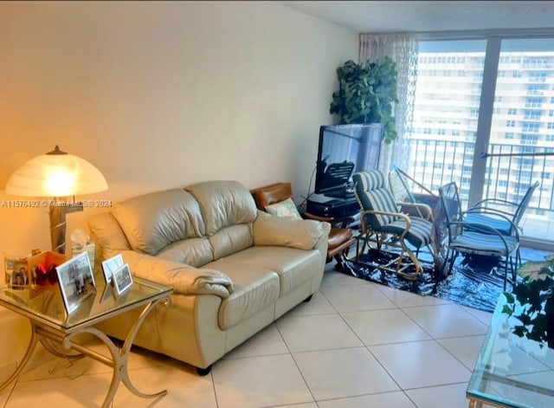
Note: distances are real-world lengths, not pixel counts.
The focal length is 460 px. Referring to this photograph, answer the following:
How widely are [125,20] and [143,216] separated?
4.95 ft

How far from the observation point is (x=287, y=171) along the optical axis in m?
4.18

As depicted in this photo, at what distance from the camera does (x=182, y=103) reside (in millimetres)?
2992

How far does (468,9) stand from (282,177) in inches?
78.2

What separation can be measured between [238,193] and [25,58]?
1.57 m

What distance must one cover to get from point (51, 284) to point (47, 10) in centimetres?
138

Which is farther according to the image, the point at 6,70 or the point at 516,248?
the point at 516,248

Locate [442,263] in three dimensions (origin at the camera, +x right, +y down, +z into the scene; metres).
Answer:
(1.37, 0.49, 3.77)

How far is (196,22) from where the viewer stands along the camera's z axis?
153cm

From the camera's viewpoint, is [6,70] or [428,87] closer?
[6,70]

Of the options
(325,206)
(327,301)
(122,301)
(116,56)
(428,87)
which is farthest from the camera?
(428,87)

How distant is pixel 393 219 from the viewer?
13.0 ft

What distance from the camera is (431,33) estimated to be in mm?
4785

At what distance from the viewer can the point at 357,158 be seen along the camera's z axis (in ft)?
14.7

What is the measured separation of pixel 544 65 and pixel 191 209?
3.82m

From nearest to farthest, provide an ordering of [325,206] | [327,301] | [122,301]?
[122,301] < [327,301] < [325,206]

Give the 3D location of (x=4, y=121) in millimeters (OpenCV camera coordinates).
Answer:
(-1270, -384, 2129)

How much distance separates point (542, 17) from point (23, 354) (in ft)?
14.8

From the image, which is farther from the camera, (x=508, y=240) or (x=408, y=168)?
(x=408, y=168)

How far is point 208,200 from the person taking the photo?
119 inches

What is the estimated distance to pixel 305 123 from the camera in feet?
14.3

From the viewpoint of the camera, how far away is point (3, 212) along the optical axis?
7.08 ft

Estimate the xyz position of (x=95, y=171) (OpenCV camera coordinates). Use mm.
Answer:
(-856, -151, 2154)
